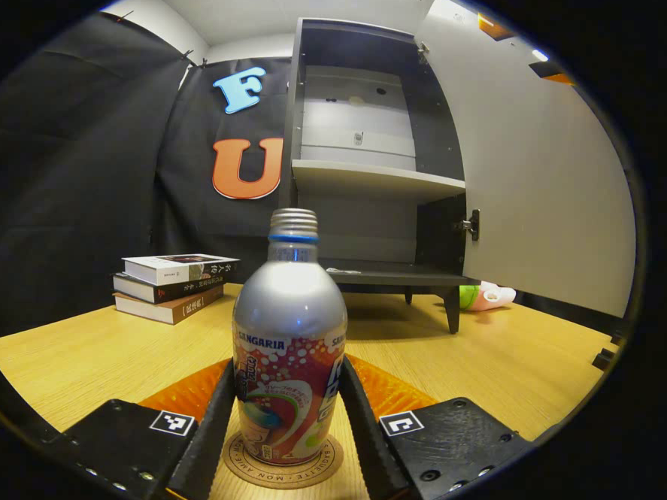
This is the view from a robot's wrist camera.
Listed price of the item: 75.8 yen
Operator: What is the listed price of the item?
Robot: 75.8 yen
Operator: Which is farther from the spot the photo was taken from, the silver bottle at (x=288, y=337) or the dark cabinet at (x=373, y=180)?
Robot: Checking the silver bottle at (x=288, y=337) against the dark cabinet at (x=373, y=180), the farther from the camera turns out to be the dark cabinet.
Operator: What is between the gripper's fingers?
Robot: A silver metal bottle with a colourful Sangaria label is between the fingers.
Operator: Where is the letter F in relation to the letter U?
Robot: The letter F is above the letter U on the dark backdrop.
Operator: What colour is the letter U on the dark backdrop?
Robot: The letter U is orange.
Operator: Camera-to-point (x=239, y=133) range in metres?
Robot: The distance between the lens and point (x=239, y=133) is 0.772 m.
